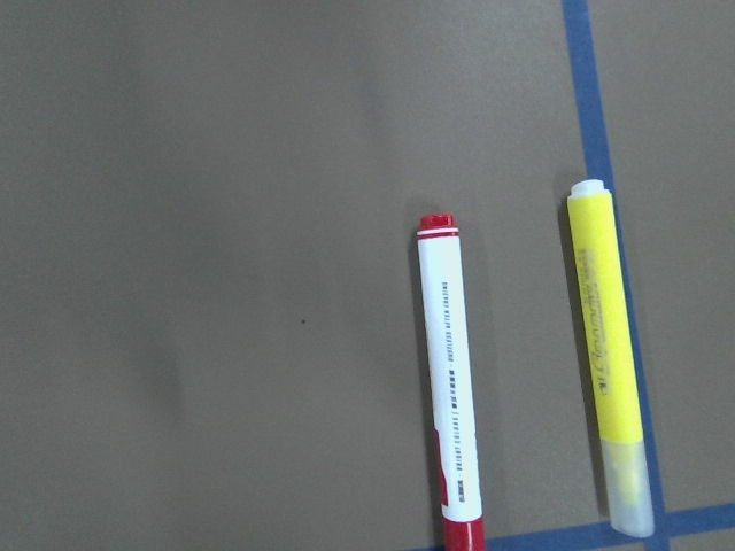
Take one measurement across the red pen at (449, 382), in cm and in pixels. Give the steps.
Actual span ~ 1.5 cm
Edges: (431, 384), (470, 381)
Apparent span = sqrt((470 - 431)**2 + (384 - 381)**2) = 39 px
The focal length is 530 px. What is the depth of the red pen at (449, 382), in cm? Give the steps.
Depth = focal length * actual span / apparent span = 530 * 1.5 / 39 = 20.4 cm
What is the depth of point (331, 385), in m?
0.21
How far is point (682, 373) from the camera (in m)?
0.21
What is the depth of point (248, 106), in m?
0.21
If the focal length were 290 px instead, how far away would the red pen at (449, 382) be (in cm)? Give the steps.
Depth = focal length * actual span / apparent span = 290 * 1.5 / 39 = 11.2 cm
